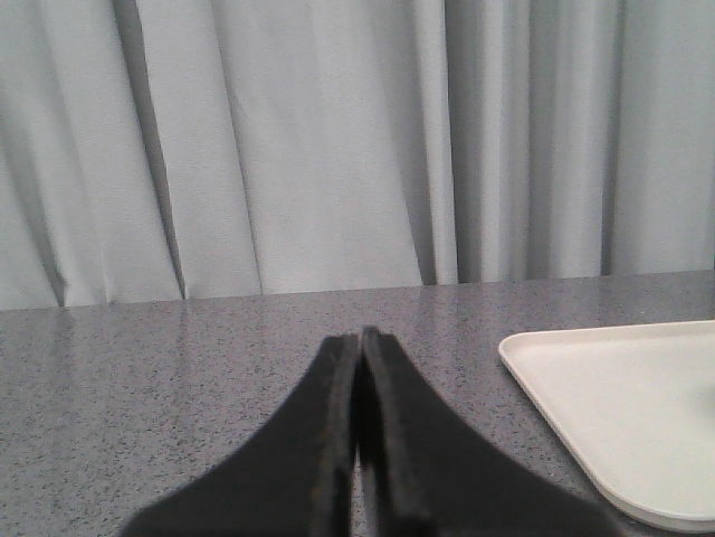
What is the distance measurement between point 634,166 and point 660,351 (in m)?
0.31

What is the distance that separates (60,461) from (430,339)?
0.954ft

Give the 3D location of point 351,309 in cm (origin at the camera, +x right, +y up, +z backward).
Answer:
(-0.7, -6.9, -57.6)

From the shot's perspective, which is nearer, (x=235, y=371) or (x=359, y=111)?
(x=235, y=371)

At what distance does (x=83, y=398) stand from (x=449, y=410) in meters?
0.40

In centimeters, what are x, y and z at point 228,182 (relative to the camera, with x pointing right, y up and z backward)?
(-14.6, 6.8, -61.5)

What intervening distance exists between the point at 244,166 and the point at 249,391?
0.30 meters

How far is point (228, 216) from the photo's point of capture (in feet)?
2.04

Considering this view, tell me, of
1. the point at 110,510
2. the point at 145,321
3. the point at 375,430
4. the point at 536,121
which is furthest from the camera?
the point at 536,121

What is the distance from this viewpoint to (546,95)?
644 mm

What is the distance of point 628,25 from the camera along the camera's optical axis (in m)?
0.64

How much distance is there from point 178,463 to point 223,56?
17.36 inches

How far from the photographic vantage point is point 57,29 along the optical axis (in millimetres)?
568

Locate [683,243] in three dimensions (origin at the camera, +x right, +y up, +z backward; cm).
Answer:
(38.9, 0.0, -66.1)

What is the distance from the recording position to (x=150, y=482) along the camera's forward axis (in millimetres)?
304

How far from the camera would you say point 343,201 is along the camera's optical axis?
632 millimetres

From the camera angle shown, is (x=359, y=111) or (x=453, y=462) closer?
(x=453, y=462)

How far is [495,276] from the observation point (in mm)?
667

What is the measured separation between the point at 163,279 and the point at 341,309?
0.715ft

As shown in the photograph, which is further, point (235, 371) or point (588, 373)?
point (235, 371)

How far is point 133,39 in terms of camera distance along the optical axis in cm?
59.5

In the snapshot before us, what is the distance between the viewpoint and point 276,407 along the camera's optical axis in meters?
0.39

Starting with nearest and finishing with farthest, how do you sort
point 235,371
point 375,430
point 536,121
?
point 375,430 < point 235,371 < point 536,121
